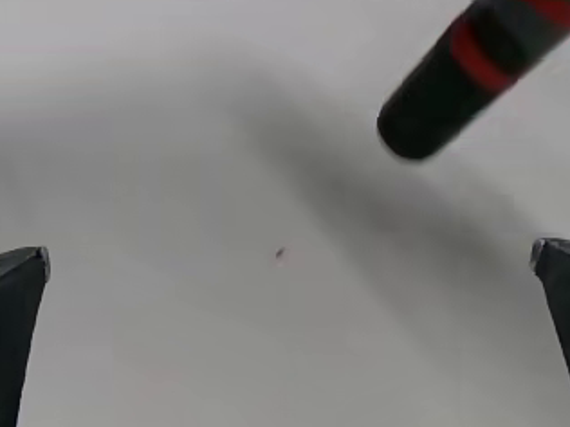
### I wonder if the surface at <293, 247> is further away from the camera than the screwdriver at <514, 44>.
yes

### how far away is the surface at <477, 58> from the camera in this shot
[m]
0.253 m

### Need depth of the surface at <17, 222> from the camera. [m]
0.342 m

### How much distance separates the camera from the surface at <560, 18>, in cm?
23.2 cm

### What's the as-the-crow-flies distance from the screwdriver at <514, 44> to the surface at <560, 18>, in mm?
16 mm

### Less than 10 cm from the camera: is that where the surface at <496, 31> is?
no

